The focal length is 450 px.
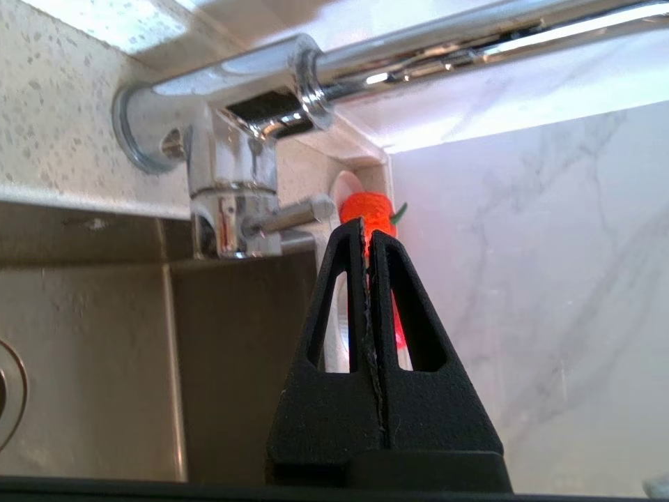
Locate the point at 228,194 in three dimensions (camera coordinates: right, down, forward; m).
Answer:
(-0.056, -0.030, 0.237)

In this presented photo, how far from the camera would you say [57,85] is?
0.225 m

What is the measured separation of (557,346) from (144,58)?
500 mm

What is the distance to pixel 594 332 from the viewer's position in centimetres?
50.8

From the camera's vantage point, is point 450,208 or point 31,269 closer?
point 31,269

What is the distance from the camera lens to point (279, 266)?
1.745ft

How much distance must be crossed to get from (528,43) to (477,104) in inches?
11.57

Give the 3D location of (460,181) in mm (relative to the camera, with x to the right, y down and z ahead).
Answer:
(160, -88, 582)

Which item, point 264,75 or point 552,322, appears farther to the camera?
point 552,322

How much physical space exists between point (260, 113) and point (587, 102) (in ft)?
1.348

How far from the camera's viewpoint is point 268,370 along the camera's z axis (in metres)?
0.531

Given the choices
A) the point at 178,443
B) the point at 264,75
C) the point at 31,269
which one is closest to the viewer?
the point at 264,75

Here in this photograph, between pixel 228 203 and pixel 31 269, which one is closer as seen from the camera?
pixel 228 203

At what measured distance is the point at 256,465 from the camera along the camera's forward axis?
526mm

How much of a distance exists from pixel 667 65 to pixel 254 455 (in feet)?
1.911

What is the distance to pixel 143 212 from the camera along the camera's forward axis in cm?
27.5

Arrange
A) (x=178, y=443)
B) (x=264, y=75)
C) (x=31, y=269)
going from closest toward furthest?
(x=264, y=75), (x=31, y=269), (x=178, y=443)

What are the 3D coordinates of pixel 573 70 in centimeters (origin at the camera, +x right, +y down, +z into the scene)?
(21.2, -16.0, 41.0)

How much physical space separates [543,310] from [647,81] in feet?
0.840

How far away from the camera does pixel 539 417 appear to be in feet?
1.723

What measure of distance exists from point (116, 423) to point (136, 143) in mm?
356

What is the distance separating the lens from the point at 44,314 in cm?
41.7

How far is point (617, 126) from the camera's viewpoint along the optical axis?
0.517 m
